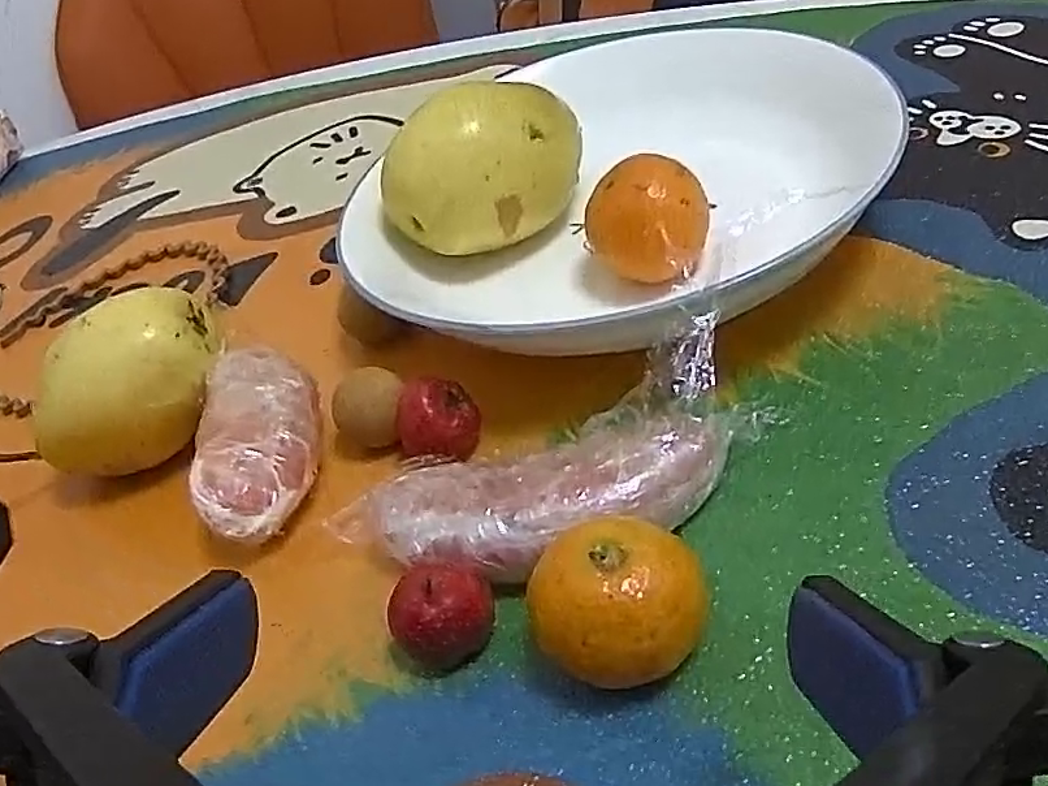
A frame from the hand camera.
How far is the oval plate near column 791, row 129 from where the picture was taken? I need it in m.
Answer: Roughly 0.358 metres from the viewpoint.
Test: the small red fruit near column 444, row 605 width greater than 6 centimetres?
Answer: nope
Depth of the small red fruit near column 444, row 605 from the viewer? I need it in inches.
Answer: Somewhere near 9.0 inches.
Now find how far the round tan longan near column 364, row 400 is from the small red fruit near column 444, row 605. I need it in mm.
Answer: Estimated: 89 millimetres.
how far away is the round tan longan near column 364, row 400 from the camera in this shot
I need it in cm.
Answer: Close to 29.8 centimetres.
